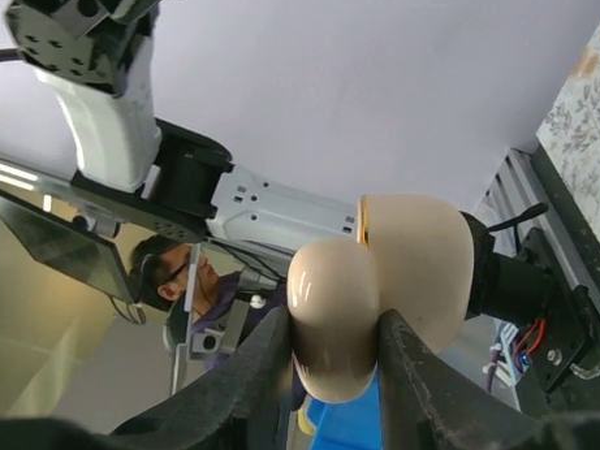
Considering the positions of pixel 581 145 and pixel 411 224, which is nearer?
pixel 411 224

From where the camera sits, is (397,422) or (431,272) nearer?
(397,422)

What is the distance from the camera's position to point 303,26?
0.74 meters

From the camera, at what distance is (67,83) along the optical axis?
342 mm

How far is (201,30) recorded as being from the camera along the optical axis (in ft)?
2.52

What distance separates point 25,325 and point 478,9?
3.38 m

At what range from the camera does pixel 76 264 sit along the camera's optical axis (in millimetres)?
930

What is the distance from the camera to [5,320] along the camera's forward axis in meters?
3.39

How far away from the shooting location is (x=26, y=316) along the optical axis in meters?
3.36

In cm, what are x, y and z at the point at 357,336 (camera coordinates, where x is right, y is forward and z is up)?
(1.4, 12.9, -2.6)

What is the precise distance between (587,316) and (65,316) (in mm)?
3330

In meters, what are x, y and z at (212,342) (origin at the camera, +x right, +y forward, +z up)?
(-0.154, 1.014, -0.212)

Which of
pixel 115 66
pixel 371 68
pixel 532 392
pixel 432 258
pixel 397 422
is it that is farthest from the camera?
pixel 371 68

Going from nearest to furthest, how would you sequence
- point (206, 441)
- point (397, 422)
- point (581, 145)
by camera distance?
point (206, 441) → point (397, 422) → point (581, 145)

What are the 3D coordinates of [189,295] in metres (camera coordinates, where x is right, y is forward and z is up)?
(-0.161, 0.839, -0.105)

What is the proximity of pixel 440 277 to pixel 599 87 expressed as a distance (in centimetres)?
55.6

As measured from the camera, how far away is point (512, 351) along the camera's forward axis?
57.6 cm

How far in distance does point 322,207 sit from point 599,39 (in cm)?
39.6

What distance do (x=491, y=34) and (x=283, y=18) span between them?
10.59 inches

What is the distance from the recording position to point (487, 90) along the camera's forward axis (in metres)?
0.75

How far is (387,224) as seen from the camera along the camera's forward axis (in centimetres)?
14.3
